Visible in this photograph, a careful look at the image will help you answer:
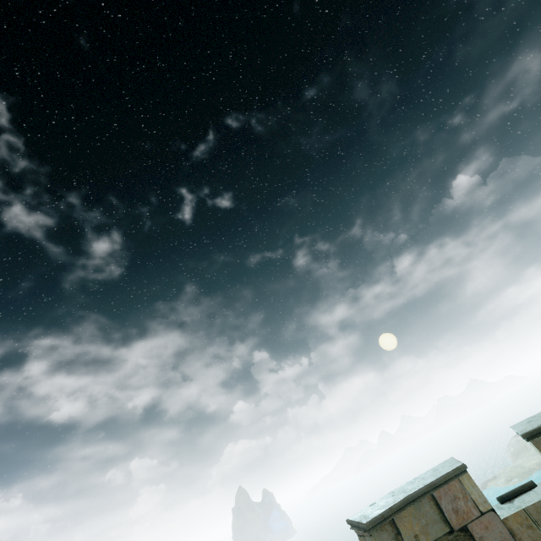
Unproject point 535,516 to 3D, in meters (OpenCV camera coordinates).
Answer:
(4.72, 4.38, 4.82)

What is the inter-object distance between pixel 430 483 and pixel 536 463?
9791 centimetres

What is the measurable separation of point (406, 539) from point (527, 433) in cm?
307

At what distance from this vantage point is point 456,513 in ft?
16.6

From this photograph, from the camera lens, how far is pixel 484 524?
16.2 ft

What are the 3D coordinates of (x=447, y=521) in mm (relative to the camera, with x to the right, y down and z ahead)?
(3286, 4651, 5020)

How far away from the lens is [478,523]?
495cm

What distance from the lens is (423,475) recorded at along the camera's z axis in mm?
5785

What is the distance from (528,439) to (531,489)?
0.98 m

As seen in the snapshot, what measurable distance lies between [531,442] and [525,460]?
349ft

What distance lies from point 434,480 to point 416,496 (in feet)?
1.61

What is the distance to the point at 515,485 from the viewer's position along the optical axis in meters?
63.8

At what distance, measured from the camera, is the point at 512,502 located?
522cm

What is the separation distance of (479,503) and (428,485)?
2.95 feet

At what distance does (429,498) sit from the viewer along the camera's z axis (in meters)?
5.24

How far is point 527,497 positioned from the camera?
5133mm

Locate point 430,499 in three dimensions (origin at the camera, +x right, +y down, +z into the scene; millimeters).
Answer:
(3097, 4421, 5230)

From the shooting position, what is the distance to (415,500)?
17.2ft
